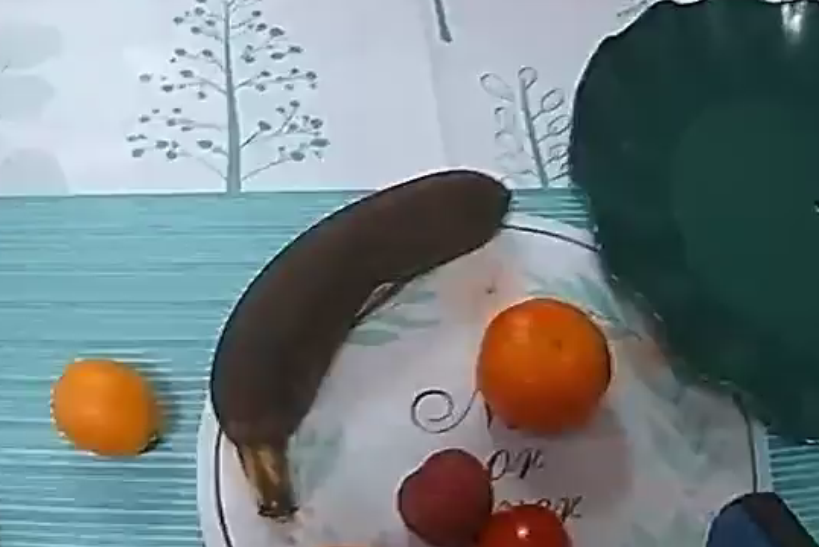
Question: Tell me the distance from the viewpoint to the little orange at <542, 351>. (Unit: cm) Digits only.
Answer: 29.8

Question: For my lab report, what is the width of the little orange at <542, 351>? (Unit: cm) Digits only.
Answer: 4.5

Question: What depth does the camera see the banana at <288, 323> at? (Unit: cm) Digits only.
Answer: 31.2

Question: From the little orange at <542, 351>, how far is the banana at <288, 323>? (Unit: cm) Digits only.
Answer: 8.5

